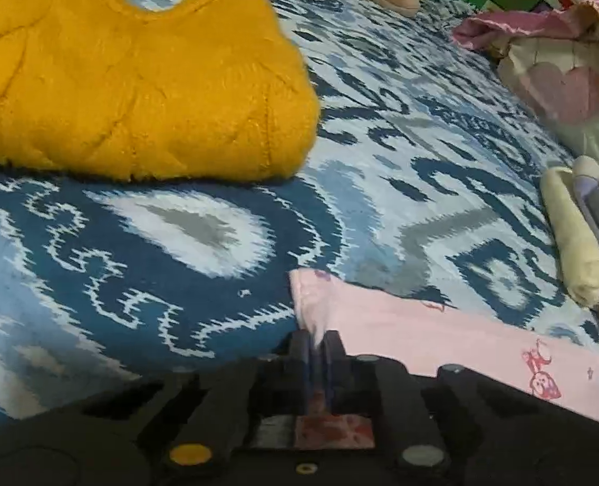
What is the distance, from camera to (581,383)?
21.3 centimetres

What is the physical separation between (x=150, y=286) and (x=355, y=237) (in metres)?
0.111

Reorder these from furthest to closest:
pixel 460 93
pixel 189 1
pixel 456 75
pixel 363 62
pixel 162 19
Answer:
1. pixel 456 75
2. pixel 460 93
3. pixel 363 62
4. pixel 189 1
5. pixel 162 19

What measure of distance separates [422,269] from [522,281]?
0.105 m

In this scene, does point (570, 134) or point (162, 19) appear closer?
point (162, 19)

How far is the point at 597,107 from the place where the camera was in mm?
576

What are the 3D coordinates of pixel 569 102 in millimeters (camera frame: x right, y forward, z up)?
(548, 625, 291)

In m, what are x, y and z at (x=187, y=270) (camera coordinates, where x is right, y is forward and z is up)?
(-0.045, 0.154, -0.011)

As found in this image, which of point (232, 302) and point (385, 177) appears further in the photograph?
point (385, 177)

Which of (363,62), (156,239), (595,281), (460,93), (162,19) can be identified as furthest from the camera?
(460,93)

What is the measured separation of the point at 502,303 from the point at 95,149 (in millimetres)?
246

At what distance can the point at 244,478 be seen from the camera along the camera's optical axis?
0.055 metres

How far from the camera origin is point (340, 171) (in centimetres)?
24.0

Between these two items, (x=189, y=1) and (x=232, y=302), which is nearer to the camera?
(x=232, y=302)

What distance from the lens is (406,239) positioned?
0.742 feet

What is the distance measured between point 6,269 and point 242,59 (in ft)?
0.491

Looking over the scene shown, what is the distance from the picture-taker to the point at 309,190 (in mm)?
216

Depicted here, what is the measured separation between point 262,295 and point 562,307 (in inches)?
9.92

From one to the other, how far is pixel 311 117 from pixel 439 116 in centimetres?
26.9

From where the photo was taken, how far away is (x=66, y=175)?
0.157m

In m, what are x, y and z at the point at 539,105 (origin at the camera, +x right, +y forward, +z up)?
(0.512, 0.693, 0.300)

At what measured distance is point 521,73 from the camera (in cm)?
72.1

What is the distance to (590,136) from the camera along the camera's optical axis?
24.05 inches
